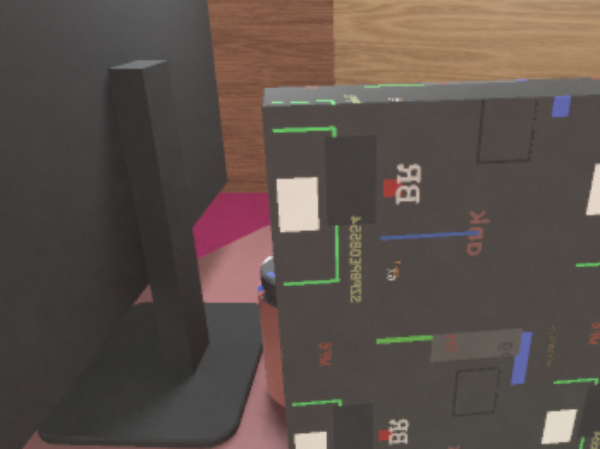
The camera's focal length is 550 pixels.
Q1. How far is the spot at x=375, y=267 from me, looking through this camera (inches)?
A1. 11.7

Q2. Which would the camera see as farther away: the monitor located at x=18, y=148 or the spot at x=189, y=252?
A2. spot at x=189, y=252

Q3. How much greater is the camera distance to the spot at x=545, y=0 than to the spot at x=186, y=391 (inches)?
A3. 8.9

